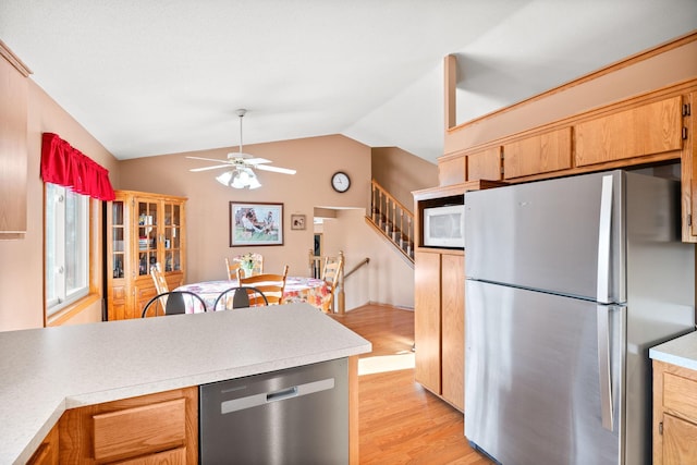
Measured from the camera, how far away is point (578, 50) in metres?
2.77

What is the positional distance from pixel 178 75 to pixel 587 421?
128 inches

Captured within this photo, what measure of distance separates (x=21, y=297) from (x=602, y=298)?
3289 mm

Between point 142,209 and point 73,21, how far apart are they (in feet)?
10.5

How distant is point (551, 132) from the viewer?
215 cm

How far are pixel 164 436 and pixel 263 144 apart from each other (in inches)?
208

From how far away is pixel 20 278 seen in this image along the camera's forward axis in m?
2.20

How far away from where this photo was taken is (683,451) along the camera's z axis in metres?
1.35

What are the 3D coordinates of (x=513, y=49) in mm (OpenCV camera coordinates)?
(1394, -1546, 2891)

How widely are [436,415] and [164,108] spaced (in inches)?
139

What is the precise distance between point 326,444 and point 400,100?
4001 mm

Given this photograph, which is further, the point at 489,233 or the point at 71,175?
the point at 71,175

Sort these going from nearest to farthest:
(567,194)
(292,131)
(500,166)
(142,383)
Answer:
(142,383) → (567,194) → (500,166) → (292,131)

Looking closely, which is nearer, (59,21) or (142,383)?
(142,383)

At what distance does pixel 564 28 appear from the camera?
2541mm

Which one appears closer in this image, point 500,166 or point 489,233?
point 489,233

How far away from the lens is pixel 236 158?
3566mm

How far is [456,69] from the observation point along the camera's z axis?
132 inches

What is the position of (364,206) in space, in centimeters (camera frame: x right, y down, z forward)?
(31, -51, 674)

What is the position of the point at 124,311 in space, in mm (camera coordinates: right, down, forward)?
(-2795, 993, 4273)

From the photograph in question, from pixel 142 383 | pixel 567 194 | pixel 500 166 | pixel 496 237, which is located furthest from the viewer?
pixel 500 166

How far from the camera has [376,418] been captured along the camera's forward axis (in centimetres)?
249

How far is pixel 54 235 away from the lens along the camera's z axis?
124 inches
